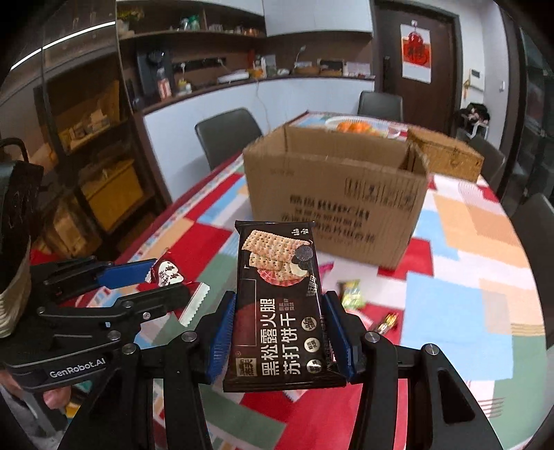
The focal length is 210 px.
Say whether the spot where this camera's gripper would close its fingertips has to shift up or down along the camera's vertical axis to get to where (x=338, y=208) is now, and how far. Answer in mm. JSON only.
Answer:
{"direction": "up", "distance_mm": 73}

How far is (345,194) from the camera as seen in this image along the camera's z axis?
23.5 cm

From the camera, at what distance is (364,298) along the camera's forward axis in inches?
10.23

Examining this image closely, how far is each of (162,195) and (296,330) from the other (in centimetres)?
122.0

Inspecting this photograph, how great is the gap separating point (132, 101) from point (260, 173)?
1.072 metres

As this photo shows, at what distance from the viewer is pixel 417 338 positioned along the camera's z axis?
20.5 centimetres

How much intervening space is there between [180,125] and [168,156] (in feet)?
0.613

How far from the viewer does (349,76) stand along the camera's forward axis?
1.506m

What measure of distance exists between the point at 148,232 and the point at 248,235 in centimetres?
38.5

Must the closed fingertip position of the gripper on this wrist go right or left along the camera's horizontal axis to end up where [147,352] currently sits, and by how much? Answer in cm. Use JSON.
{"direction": "left", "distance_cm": 5.4}

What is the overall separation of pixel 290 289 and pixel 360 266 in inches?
8.58

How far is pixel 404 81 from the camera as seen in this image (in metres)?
1.543

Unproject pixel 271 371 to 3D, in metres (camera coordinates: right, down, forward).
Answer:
(-0.004, 0.062, 0.085)

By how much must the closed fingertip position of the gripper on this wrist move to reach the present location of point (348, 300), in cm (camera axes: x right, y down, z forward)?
(8.3, 4.0, 12.0)

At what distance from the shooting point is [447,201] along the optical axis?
1.290ft

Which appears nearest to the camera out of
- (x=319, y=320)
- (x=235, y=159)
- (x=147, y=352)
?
(x=147, y=352)

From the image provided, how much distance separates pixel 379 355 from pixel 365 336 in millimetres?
11

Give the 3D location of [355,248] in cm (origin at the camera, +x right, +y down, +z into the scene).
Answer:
(10.4, 1.4, 28.5)

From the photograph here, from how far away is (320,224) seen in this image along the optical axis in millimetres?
283

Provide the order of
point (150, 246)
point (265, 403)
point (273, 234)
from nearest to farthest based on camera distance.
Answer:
point (273, 234)
point (265, 403)
point (150, 246)

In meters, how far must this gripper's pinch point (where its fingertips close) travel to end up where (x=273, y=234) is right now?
0.041

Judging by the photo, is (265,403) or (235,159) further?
(235,159)

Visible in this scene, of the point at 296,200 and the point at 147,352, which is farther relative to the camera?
the point at 296,200

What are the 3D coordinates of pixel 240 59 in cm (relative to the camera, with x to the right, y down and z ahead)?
(-41.9, -188.7, 162.3)

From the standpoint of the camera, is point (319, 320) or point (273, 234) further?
point (273, 234)

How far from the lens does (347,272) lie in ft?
0.962

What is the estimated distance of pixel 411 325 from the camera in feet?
0.719
